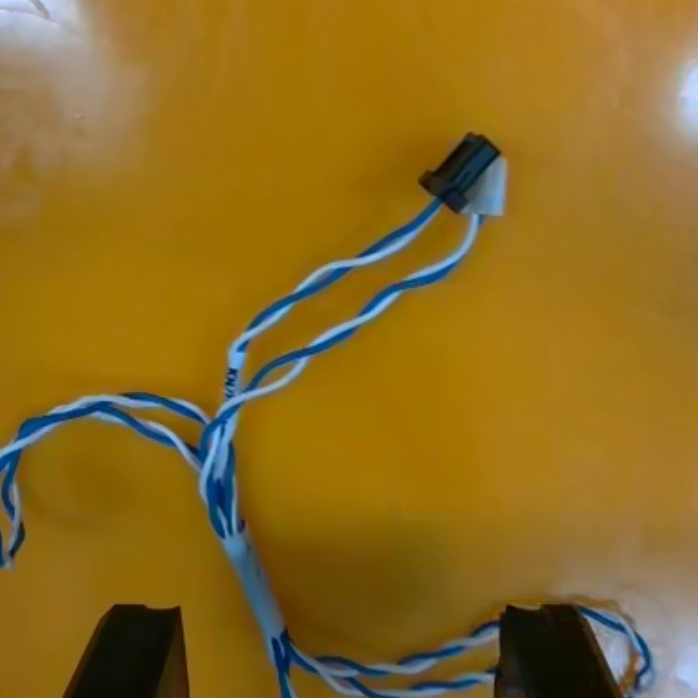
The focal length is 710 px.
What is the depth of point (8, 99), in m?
0.104
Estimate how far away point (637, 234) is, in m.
0.108
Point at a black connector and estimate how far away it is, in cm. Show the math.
Position in the image: (454, 180)
Edge pixels: (439, 196), (491, 144)
Apparent span = sqrt((491 - 439)^2 + (196 - 144)^2) = 74 px
True span ≈ 1.0 cm
Depth = focal length * true span / apparent span = 710 * 1.0 / 74 = 9.6 cm
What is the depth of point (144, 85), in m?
0.104
